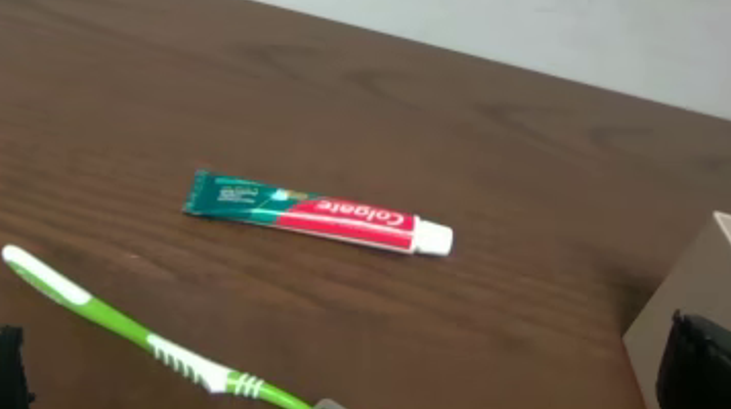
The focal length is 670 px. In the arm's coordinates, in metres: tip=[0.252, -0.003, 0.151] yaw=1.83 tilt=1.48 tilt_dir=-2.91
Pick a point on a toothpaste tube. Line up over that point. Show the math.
Toothpaste tube: at (232, 199)
Spot straight below the gripper: below the image
Gap right in the image ≈ -0.011 m
Gap up in the image ≈ 0.222 m
Image right, in the arm's axes = (cos(yaw), sin(yaw)) = (cos(1.83), sin(1.83)) = (-0.256, 0.967)
Image up, in the arm's axes = (-sin(yaw), cos(yaw)) = (-0.967, -0.256)
Move = gap right × image right + gap up × image up = -0.011 × (-0.256, 0.967) + 0.222 × (-0.967, -0.256) = (-0.212, -0.067) m
Target = tip + move = (0.252, -0.003) + (-0.212, -0.067) = (0.040, -0.070) m
Length of the move = √((-0.212)² + (-0.067)²) = 0.222 m
Lined up to begin with (within 0.02 m)? 0.222 ≥ 0.02, so no
